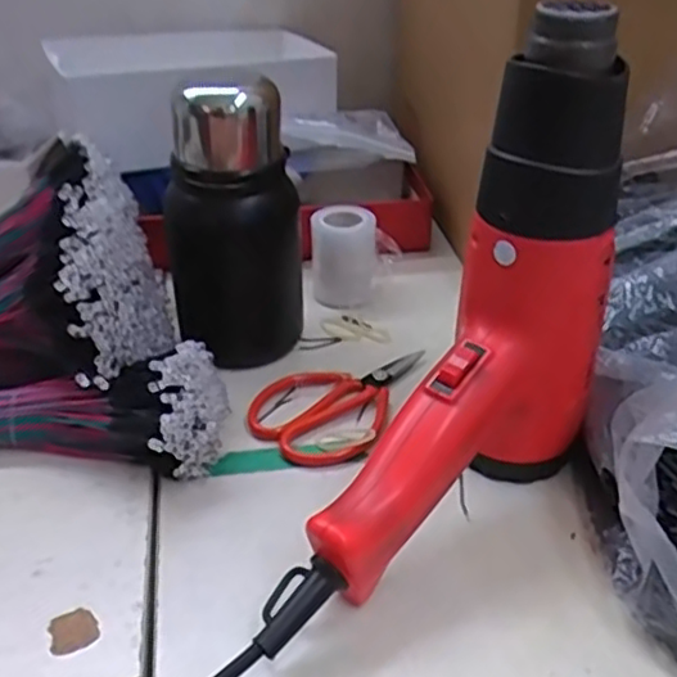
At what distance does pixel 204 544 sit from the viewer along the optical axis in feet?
1.284

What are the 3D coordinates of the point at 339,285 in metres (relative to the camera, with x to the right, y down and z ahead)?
(0.001, -0.039, 0.571)

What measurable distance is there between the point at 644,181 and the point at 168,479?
0.360 metres

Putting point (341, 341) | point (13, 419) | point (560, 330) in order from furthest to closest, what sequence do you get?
point (341, 341)
point (13, 419)
point (560, 330)

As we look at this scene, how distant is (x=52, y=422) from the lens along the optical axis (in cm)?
43.1

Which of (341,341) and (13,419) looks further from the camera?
(341,341)

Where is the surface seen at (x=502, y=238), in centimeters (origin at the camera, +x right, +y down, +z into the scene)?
(7.6, -4.6, 35.3)

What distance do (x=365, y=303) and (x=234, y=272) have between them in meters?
0.123

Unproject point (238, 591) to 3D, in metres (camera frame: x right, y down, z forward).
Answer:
(-0.048, 0.121, 0.369)

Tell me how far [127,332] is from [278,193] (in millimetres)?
126

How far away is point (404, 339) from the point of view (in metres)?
0.547

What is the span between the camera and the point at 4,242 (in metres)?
0.522

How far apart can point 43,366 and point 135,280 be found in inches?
3.01

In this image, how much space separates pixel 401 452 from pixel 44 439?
21.3 cm

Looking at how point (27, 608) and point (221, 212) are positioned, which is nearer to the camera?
point (27, 608)

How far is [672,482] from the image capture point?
37.7cm

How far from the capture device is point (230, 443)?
449 mm

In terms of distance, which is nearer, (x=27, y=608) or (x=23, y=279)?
(x=27, y=608)

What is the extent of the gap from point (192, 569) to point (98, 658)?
0.059 metres

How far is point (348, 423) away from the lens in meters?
0.466

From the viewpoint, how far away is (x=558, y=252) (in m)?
0.351

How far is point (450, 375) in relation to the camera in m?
0.358

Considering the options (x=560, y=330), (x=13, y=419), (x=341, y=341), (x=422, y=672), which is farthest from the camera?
(x=341, y=341)
